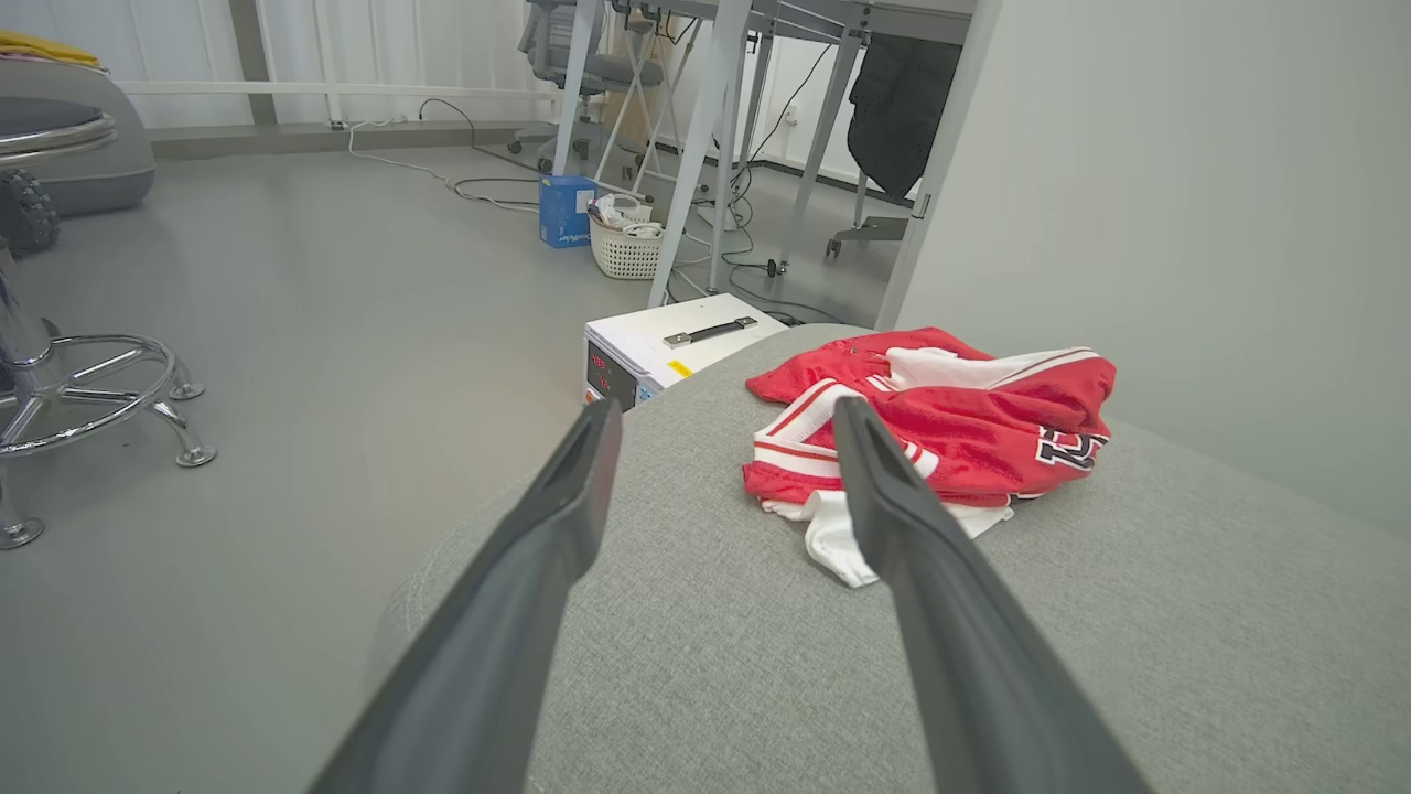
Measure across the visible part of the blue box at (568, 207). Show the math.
Physical size ≈ 20.2 cm
Edges: (568, 175), (568, 246)
Size in the image = 246 − 175 = 71 px
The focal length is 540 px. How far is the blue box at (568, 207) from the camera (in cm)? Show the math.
Depth = focal length × physical size / size in the image = 540 × 20.2 / 71 = 153.6 cm
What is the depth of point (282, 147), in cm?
223.6
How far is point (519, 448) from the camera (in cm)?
87.9
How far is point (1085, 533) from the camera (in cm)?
31.1
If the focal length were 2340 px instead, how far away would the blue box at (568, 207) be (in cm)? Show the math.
Depth = focal length × physical size / size in the image = 2340 × 20.2 / 71 = 665.7 cm
